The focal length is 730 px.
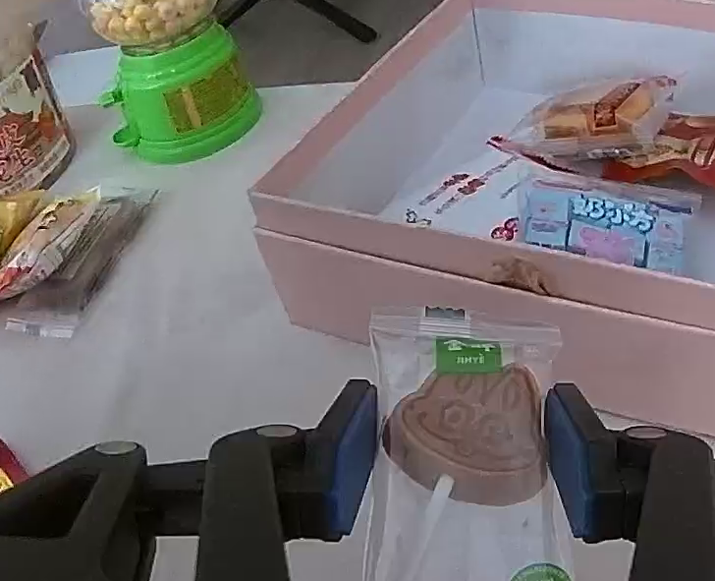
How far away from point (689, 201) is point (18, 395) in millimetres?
304

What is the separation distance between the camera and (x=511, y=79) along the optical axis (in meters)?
0.376

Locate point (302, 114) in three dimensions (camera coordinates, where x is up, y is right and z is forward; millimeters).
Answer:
(104, -34, 427)

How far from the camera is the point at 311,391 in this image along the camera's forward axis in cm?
27.4

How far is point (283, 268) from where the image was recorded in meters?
0.276

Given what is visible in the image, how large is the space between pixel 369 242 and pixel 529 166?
0.109 meters

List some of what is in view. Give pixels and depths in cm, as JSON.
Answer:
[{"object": "green candy dispenser", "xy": [178, 54], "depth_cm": 38.6}, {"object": "wrapped chocolate lollipop", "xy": [464, 428], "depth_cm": 13.1}, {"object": "open pink box", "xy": [545, 289], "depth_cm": 21.3}, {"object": "white-clothed worktop", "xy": [211, 337], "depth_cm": 30.5}]

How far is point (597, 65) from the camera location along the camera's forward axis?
347 millimetres

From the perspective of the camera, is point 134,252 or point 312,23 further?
point 312,23

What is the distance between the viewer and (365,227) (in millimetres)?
238

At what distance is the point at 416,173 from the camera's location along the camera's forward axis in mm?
341

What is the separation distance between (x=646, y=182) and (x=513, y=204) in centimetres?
6.1

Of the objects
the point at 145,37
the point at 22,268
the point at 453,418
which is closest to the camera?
the point at 453,418

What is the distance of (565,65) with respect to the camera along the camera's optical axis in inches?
13.99

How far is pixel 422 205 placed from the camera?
311 millimetres

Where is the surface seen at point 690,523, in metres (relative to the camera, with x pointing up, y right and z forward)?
(-0.026, 0.035, 0.070)

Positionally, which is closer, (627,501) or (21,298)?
(627,501)

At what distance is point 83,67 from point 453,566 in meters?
0.909
